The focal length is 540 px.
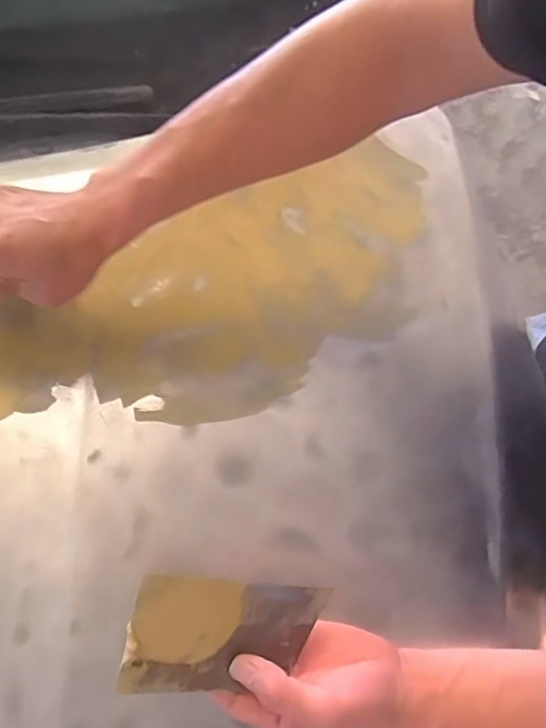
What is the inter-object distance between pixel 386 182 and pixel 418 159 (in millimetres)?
60

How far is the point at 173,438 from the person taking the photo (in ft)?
1.519

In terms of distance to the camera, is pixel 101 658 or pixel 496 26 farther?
pixel 101 658

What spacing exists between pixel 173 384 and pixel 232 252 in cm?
15.8

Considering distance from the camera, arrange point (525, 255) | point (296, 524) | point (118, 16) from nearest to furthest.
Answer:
point (296, 524), point (118, 16), point (525, 255)

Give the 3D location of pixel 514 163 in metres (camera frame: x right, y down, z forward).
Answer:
(0.841, -0.695, 2.016)

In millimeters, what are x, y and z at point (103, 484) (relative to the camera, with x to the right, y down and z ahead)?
(-141, 101, 436)

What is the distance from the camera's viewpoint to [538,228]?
193.7 centimetres

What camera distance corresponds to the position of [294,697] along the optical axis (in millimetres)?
330

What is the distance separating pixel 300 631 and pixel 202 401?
207 millimetres

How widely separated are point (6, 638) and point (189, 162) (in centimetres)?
37.6

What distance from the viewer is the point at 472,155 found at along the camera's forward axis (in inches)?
77.99

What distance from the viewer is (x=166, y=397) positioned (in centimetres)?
47.7

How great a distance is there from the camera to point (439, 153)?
0.653 m

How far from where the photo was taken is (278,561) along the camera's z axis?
440 millimetres

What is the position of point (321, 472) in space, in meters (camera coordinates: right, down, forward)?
(0.043, 0.097, 0.475)

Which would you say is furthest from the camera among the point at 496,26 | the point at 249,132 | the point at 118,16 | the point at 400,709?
the point at 118,16

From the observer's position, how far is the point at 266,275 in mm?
552

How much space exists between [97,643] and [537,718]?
31.5cm

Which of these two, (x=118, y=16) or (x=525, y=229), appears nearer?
(x=118, y=16)

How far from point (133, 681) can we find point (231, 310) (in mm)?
329

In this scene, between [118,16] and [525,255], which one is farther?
[525,255]

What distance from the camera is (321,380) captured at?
1.672ft
